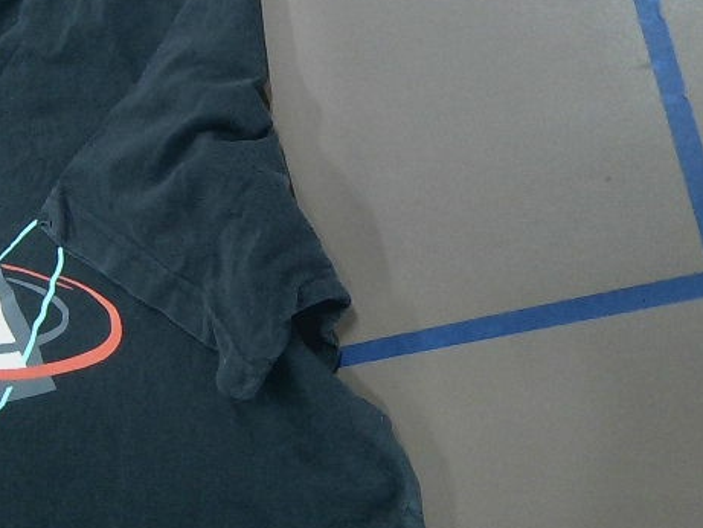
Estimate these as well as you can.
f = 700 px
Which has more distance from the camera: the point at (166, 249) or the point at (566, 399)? the point at (166, 249)
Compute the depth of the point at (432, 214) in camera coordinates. 33.1 cm
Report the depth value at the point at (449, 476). 31.3 cm
